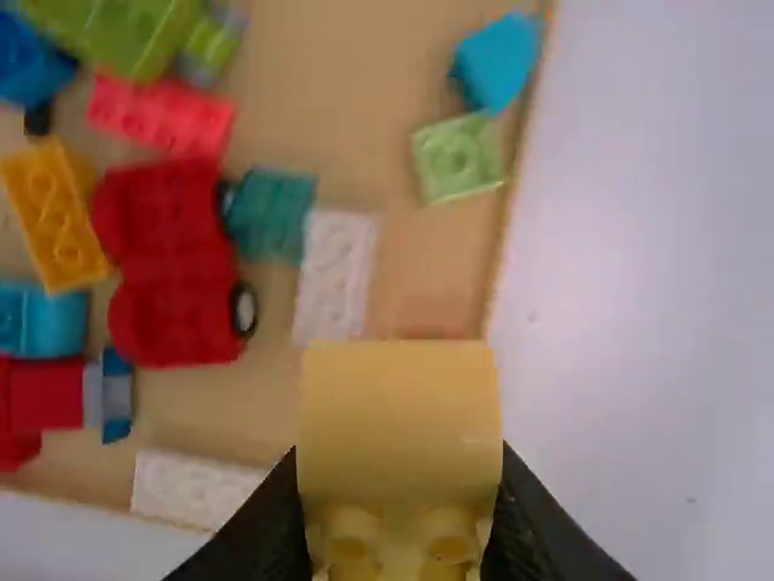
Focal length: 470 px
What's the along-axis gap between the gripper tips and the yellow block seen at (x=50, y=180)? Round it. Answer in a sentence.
I'd say 15 cm.

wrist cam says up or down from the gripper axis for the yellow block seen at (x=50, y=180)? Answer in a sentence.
Nudge it up.

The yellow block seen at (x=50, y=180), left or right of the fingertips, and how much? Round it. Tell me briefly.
Just about 16 cm to the left.

